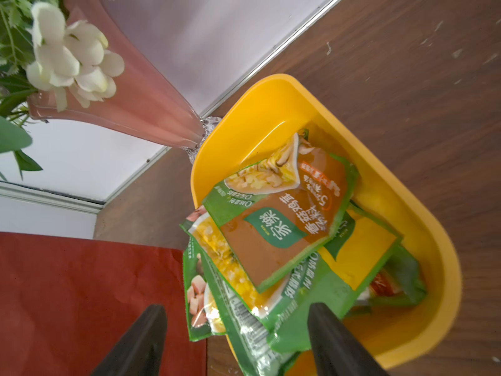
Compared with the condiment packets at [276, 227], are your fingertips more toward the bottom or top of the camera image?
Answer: bottom
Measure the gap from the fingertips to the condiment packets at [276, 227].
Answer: 81 mm
